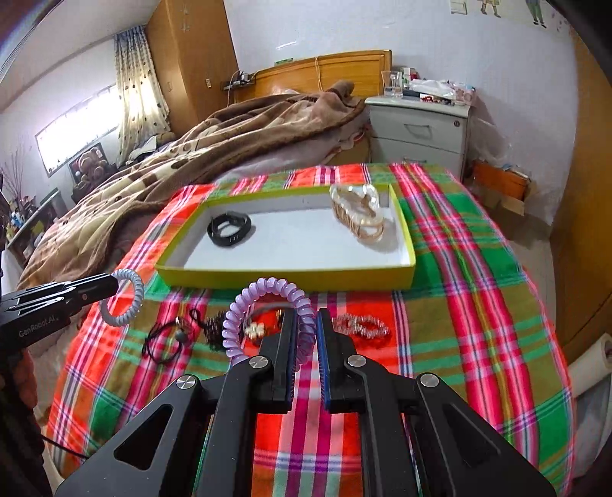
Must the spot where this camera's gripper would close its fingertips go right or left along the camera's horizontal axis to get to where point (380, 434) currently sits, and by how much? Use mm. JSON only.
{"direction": "right", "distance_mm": 18}

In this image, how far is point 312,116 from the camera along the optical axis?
844 mm

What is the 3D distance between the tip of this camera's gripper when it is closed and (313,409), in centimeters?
7.2

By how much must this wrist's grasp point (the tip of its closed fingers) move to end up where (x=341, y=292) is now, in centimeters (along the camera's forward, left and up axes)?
(8.3, -3.3, 0.4)

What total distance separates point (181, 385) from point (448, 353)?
0.590 feet

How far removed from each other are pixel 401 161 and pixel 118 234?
3.202 ft

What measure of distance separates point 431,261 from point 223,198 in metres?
0.29

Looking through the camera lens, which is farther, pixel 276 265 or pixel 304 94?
pixel 304 94

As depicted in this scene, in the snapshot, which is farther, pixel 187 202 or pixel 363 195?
pixel 187 202

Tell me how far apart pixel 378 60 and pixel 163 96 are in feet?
7.07

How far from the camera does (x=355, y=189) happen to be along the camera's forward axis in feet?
0.91

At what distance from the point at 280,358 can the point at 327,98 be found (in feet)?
3.24

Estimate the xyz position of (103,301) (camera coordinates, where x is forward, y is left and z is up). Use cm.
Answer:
(14.6, 17.4, -3.9)

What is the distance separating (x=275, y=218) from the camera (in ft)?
1.05

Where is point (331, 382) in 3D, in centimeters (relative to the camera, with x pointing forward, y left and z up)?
(7.0, -0.9, -4.2)

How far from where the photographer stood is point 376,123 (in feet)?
2.59

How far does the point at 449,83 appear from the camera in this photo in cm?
71.5

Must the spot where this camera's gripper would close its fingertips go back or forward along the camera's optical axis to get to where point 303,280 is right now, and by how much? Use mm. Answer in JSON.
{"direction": "forward", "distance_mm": 77}

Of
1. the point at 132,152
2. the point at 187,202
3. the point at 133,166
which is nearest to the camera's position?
the point at 187,202

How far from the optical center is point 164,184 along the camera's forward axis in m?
0.54

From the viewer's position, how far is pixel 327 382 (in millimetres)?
70

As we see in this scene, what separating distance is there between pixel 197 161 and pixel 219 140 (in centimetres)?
49.2

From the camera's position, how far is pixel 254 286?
0.429 ft

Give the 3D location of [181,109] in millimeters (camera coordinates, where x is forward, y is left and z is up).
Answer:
(1654, 1148, 1371)

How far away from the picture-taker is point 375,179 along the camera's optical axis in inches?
14.18

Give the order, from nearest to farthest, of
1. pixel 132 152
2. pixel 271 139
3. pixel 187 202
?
pixel 187 202, pixel 271 139, pixel 132 152

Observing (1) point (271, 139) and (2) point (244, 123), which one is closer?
(1) point (271, 139)
